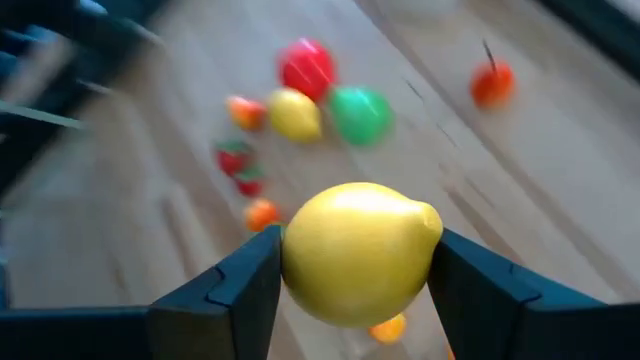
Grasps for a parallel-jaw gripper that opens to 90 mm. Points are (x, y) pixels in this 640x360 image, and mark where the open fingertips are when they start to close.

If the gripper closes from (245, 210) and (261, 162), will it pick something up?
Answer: No

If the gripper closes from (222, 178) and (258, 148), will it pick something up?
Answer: Yes

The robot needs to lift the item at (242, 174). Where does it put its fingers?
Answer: [[221, 180], [262, 153]]

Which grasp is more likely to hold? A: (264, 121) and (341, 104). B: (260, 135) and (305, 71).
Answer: A

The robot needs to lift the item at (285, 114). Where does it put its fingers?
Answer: [[278, 154], [329, 89]]

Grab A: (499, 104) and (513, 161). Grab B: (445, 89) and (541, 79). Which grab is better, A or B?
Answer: B

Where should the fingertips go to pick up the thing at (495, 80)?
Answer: [[488, 65], [494, 120]]

